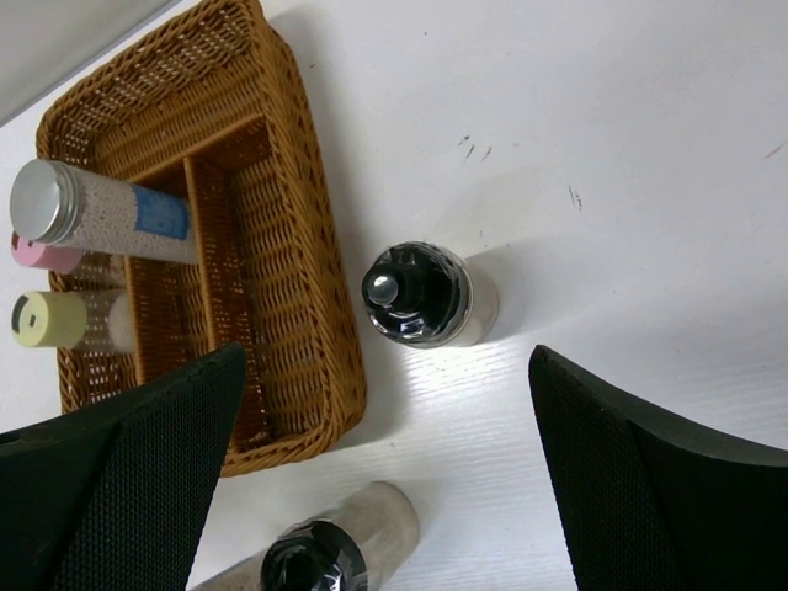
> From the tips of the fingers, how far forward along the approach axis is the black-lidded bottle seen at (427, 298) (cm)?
8.1 centimeters
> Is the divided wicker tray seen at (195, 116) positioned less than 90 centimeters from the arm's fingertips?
yes
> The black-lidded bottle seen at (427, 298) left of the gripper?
no
